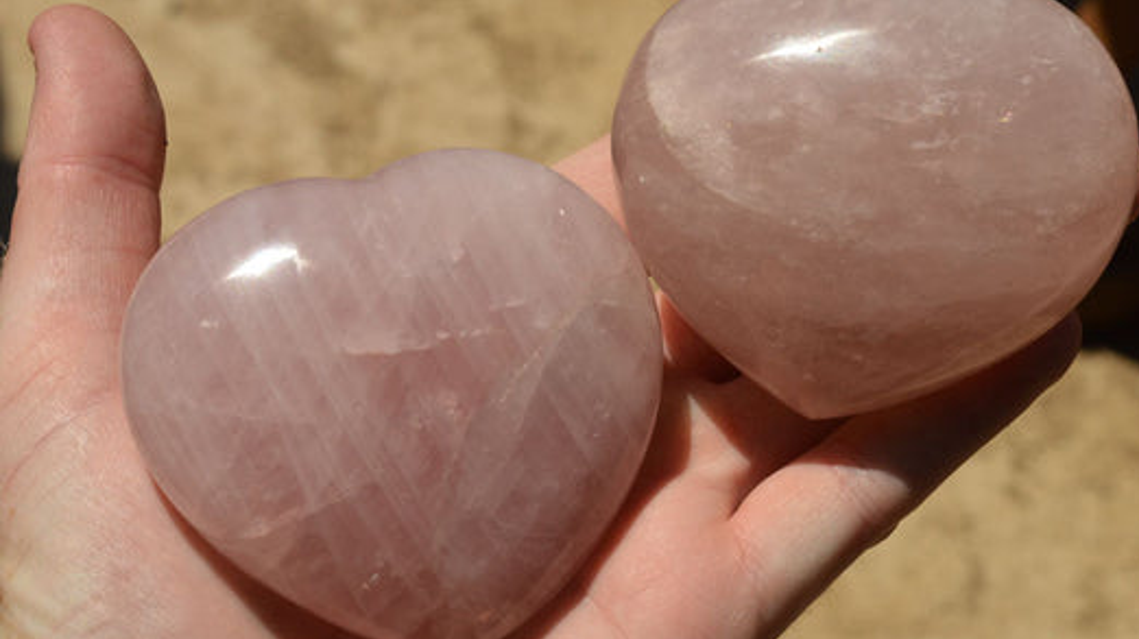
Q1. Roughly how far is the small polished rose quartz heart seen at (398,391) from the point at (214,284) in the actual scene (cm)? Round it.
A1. 3 cm.

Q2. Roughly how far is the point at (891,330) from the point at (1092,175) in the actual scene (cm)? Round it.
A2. 4 cm.

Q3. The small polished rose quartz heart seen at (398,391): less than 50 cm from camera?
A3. Yes.

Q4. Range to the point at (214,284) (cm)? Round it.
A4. 28 cm.

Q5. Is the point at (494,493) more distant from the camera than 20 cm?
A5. Yes.

